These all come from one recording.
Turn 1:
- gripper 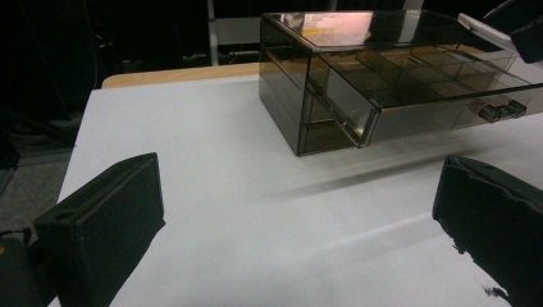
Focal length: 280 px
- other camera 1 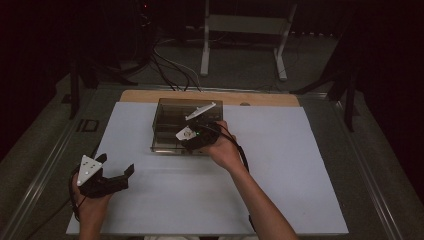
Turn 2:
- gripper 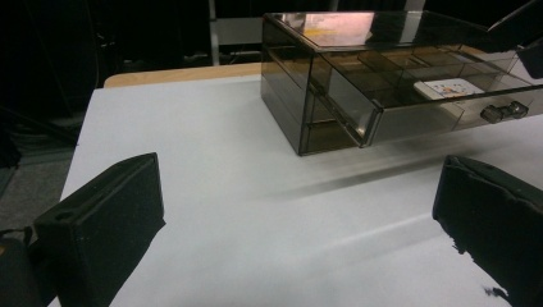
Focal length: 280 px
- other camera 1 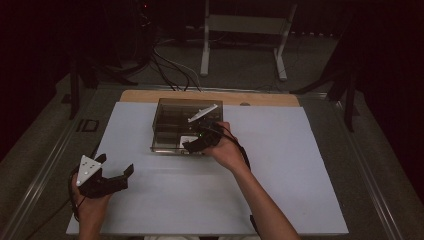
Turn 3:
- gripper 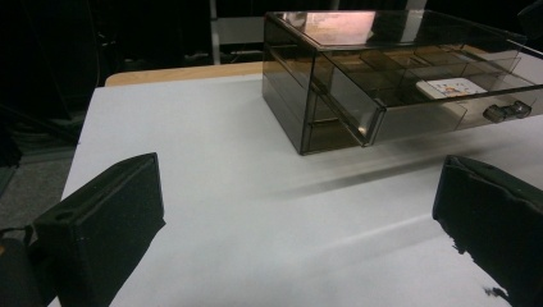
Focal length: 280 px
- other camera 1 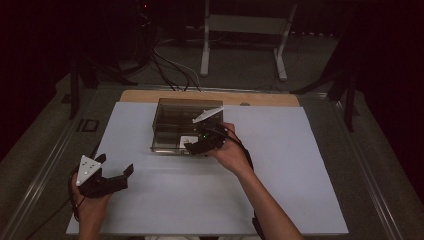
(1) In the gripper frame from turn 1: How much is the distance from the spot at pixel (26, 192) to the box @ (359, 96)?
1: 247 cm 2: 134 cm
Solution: 2: 134 cm
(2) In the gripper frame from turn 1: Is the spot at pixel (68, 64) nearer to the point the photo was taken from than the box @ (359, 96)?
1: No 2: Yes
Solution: 1: No
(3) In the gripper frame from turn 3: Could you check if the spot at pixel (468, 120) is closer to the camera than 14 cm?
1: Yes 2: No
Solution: 2: No
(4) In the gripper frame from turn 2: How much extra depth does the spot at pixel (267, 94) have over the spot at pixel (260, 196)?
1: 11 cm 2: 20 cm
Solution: 1: 11 cm
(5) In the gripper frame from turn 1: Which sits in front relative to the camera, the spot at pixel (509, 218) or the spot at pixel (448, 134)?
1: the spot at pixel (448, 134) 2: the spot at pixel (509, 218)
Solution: 2: the spot at pixel (509, 218)
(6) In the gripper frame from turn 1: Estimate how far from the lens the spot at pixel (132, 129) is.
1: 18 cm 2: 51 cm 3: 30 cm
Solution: 3: 30 cm
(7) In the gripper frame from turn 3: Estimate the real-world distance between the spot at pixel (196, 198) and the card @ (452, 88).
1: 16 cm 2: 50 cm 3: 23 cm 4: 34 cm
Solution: 3: 23 cm
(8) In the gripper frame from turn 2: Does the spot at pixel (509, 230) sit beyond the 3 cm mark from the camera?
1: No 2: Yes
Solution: 2: Yes
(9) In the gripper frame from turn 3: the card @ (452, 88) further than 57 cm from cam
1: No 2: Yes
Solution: 1: No
